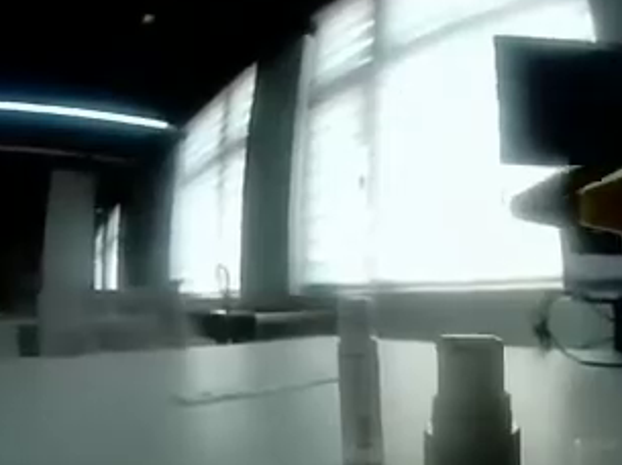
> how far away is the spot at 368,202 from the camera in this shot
2.06 metres
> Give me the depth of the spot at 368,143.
2.12 metres
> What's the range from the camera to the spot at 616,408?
0.33 metres
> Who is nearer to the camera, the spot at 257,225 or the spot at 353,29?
the spot at 353,29
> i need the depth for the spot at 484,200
1.52 metres
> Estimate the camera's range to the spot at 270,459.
0.31 metres
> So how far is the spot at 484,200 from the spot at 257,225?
1.70 metres
